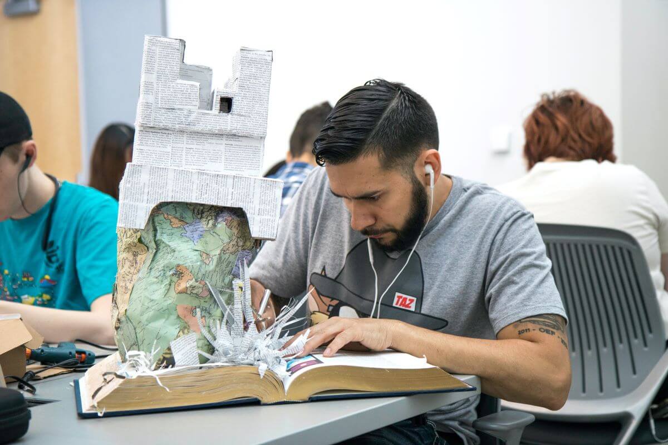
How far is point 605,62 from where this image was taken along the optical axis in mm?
2709

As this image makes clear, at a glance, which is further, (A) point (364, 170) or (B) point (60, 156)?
(B) point (60, 156)

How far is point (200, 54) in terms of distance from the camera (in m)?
3.98

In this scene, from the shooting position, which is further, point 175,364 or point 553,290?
point 553,290

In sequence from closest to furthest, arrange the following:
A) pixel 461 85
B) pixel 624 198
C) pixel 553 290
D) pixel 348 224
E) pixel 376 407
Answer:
pixel 376 407 < pixel 553 290 < pixel 348 224 < pixel 624 198 < pixel 461 85

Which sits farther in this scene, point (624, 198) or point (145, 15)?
point (145, 15)

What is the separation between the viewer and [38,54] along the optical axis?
412cm

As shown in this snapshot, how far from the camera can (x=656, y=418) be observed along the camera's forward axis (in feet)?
5.08

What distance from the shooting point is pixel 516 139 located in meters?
2.97

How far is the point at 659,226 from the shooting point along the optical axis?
201 centimetres

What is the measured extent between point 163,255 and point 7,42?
3.95 meters

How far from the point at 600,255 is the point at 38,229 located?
4.60 feet

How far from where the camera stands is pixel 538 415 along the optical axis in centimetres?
155

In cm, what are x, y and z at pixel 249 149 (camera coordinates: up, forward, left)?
(10, 95, 12)

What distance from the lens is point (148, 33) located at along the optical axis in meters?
4.00

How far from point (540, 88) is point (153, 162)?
2.34 metres

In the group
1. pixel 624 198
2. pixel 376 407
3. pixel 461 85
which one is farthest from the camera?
pixel 461 85

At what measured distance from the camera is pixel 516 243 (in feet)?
4.13

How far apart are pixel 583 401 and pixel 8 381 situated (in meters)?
1.27

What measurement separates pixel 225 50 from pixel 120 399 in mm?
3424

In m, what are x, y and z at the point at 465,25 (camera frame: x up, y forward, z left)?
(0.92, 3.10, -0.62)

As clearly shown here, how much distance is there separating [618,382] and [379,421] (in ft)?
3.36

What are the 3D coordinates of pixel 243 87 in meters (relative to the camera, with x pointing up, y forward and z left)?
(0.19, 0.94, 0.13)
